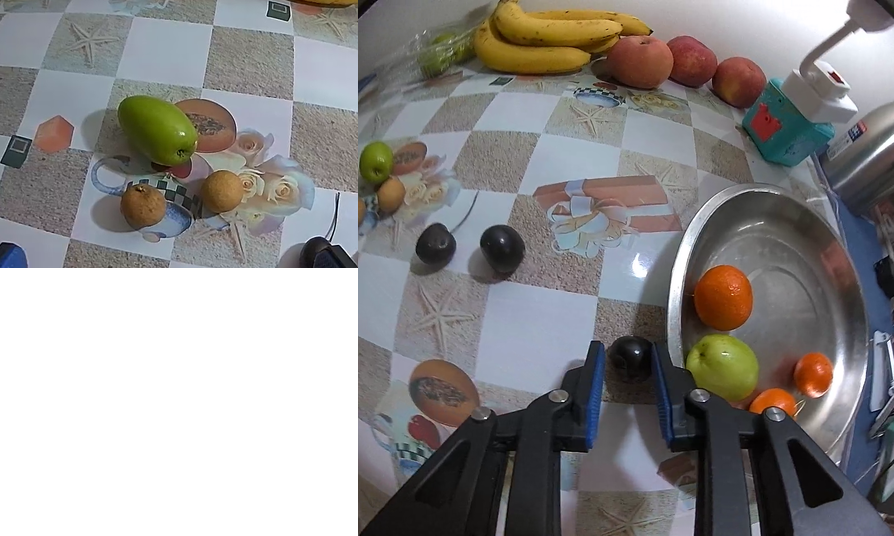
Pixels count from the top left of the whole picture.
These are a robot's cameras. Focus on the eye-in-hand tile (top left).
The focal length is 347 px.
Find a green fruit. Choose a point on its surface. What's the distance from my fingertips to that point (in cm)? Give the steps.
Where the fingertips would meet: pixel (166, 234), depth ≈ 13.1 cm
Green fruit: pixel (157, 129), depth ≈ 20.5 cm
Forward = object depth − fingertip depth = 20.5 − 13.1 = 7.4 cm
Right of the fingertips ≈ -0.5 cm
Down from the fingertips ≈ -4.3 cm
Straight-line distance = √(forward² + right² + down²) = √(7.4² + (-0.5)² + (-4.3)²) = 8.6 cm
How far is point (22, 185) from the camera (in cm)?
23.1
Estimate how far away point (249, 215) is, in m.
0.21
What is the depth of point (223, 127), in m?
0.24
